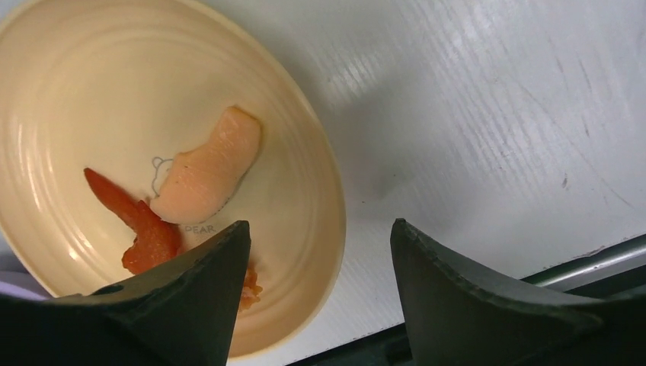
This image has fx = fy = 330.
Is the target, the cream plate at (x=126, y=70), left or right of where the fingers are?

left

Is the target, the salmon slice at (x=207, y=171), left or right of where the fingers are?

left

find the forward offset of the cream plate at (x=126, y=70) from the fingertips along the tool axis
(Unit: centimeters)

7

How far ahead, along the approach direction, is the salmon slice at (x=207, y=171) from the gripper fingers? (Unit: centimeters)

3

